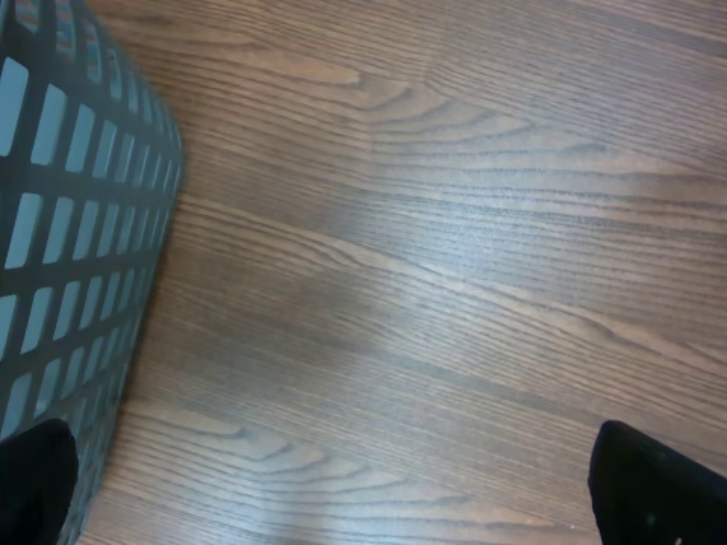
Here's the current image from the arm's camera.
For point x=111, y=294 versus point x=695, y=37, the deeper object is point x=695, y=37.
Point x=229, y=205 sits 0.367 metres from the camera.
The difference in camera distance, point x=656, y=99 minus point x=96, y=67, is 0.195 metres.
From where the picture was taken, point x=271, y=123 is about 0.364 metres away.
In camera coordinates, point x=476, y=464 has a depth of 0.385 metres.
